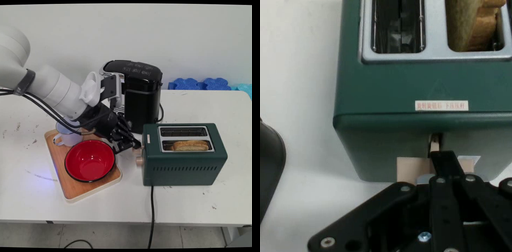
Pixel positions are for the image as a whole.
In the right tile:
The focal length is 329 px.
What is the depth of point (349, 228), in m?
0.116
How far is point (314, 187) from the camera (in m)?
0.335
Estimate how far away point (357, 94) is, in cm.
19.4
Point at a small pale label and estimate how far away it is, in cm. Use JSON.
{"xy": [442, 105], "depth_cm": 18.8}
